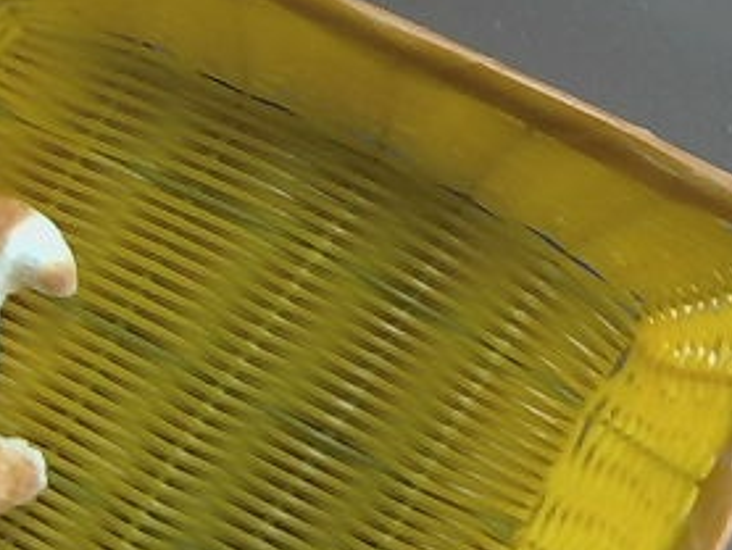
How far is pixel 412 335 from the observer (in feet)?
1.215

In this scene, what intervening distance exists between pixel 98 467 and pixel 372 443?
8.3 centimetres

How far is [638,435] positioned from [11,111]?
0.211 meters

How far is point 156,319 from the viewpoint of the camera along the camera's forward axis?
14.76 inches

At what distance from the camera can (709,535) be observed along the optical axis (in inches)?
12.09

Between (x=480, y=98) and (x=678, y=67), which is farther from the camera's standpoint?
(x=678, y=67)

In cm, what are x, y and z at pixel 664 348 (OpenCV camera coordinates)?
(8.7, 2.2, 35.0)

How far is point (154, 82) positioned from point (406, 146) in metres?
0.080

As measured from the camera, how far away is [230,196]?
0.374 metres

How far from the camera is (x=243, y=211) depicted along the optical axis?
37.3cm

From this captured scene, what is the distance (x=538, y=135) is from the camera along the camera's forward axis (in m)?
0.318

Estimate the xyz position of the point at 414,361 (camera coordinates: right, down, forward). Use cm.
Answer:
(1.5, 2.6, 37.0)

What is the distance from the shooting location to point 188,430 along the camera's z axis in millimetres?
373

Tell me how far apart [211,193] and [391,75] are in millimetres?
78

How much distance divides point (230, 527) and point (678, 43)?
20.3cm

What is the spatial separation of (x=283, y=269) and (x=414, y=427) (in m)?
0.062

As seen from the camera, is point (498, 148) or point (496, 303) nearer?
point (498, 148)

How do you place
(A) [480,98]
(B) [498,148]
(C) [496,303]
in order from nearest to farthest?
1. (A) [480,98]
2. (B) [498,148]
3. (C) [496,303]

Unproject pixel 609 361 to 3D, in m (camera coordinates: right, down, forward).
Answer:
(0.074, 0.026, 0.365)

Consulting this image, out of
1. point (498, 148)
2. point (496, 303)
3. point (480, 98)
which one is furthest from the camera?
point (496, 303)

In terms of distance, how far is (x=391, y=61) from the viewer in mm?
317

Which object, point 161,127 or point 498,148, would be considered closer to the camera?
point 498,148

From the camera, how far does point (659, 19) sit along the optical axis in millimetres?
372
